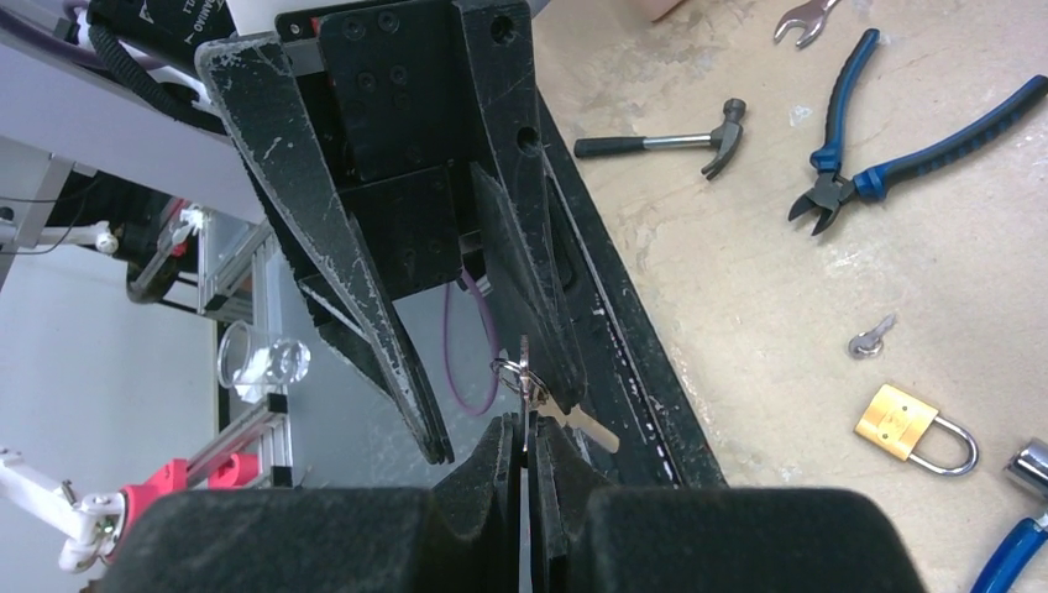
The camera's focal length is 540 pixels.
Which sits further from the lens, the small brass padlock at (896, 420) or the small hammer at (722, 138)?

the small hammer

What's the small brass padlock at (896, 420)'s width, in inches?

1.4 inches

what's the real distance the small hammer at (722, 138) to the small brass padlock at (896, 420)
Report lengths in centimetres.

24.0 centimetres

